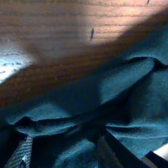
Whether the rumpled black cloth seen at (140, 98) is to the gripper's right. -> yes
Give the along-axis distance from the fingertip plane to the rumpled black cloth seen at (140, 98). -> about 0.7 in
